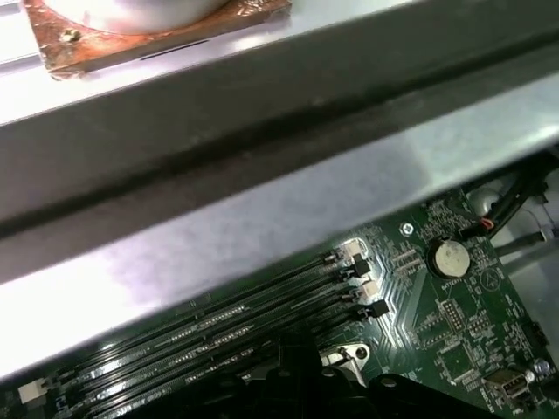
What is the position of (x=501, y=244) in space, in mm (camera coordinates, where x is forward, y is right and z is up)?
(212, 138, -20)

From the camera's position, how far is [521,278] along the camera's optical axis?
0.682ft

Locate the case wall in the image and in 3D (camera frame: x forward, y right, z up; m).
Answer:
[261,217], at (0.029, -0.001, 0.000)

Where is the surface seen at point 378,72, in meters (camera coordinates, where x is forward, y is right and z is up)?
(0.032, 0.009, 0.013)

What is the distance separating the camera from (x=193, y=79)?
0.03m

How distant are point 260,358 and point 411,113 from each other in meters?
0.15

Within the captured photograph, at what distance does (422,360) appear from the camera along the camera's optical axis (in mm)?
176

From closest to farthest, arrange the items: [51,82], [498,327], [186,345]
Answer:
[186,345], [498,327], [51,82]

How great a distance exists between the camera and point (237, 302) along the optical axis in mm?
169

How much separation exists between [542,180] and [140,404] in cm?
26.0

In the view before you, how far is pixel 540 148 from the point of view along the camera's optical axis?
3.5 cm

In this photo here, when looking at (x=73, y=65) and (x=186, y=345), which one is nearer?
(x=186, y=345)

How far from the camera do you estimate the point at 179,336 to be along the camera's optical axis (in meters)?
0.16

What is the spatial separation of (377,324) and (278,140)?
167 mm

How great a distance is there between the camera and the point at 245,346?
16.5cm

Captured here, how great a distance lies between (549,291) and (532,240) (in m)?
0.03

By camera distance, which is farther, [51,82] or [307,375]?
[51,82]

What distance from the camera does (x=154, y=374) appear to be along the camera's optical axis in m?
0.16
